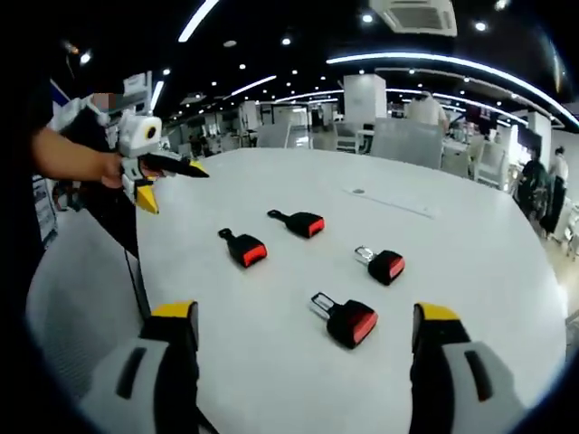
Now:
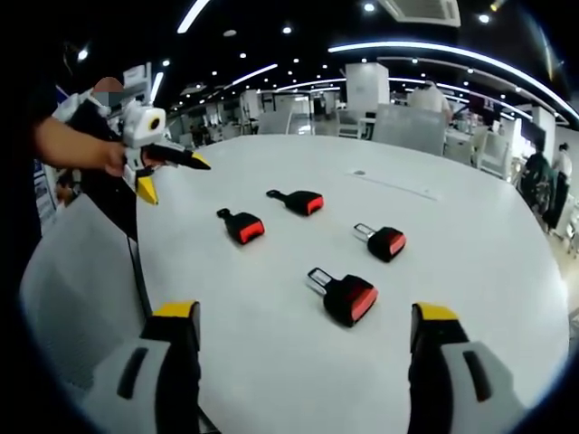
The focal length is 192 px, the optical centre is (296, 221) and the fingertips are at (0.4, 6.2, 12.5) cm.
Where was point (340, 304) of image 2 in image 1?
[342, 328]
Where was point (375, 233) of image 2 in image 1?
[376, 257]
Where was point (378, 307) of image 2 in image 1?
[378, 330]
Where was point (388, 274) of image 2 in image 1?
[388, 297]
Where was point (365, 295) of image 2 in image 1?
[367, 319]
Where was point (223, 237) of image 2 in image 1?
[226, 258]
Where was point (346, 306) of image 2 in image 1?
[348, 329]
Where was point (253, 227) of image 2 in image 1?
[256, 251]
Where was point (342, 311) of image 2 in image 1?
[344, 334]
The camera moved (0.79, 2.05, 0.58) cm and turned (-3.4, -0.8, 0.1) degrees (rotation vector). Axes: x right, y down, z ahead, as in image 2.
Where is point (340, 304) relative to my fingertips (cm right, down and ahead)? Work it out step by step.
Same point in image 1: (342, 328)
Lens distortion: too large to triangulate
Depth ≈ 17.7 cm
Right of the camera ≈ 4.5 cm
Down from the camera ≈ 8.3 cm
Offset = (right, down, depth) - fingertips = (4.5, 8.3, 17.7) - (0.4, 6.2, 12.5) = (4.1, 2.1, 5.2) cm
Is that point where the fingertips would close? no
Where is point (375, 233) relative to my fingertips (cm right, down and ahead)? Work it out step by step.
Same point in image 1: (376, 257)
Lens distortion: too large to triangulate
Depth ≈ 26.7 cm
Right of the camera ≈ 11.8 cm
Down from the camera ≈ 1.7 cm
Offset = (right, down, depth) - fingertips = (11.8, 1.7, 26.7) - (0.4, 6.2, 12.5) = (11.4, -4.5, 14.2) cm
Is that point where the fingertips would close? no
